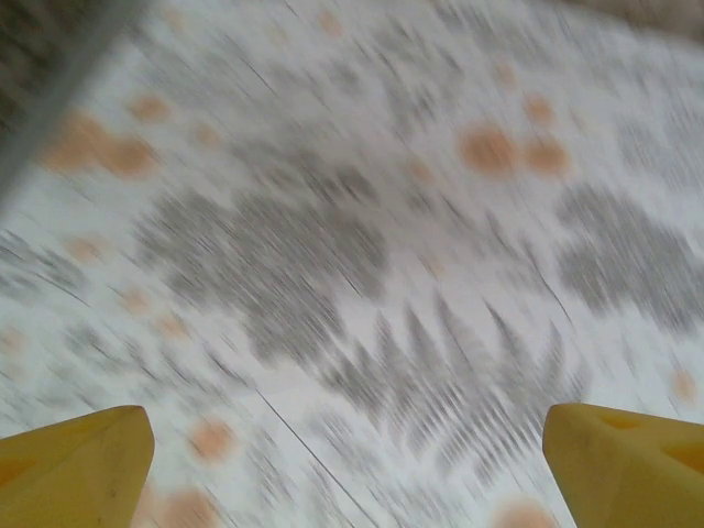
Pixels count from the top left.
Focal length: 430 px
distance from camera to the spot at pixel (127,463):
3.3 inches
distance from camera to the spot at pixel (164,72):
12.1 inches
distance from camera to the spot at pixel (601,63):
13.0 inches
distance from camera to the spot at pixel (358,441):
9.2 inches
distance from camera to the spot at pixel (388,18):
13.1 inches
